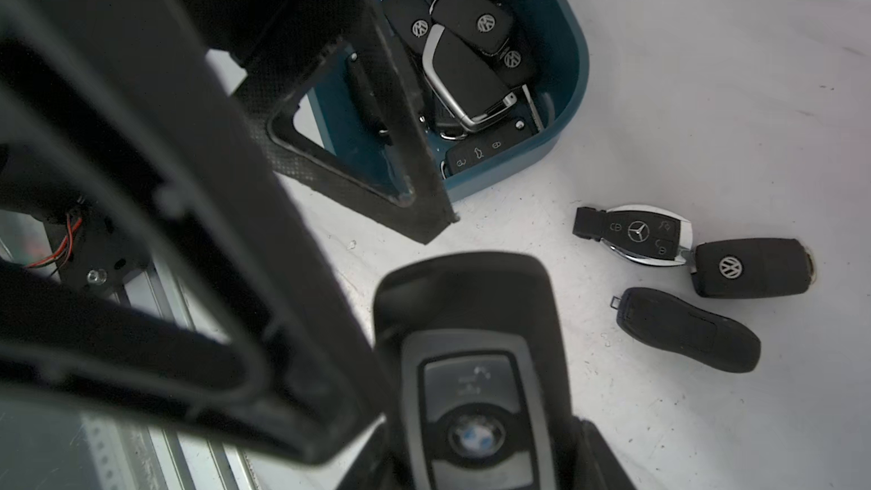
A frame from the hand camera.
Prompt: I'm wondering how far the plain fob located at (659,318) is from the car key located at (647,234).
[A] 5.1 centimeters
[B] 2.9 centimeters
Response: A

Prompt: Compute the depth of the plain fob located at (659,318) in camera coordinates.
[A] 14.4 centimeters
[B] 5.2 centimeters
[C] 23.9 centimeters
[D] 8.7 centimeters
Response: C

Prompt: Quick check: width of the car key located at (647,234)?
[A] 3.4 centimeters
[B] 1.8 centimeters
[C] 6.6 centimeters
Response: A

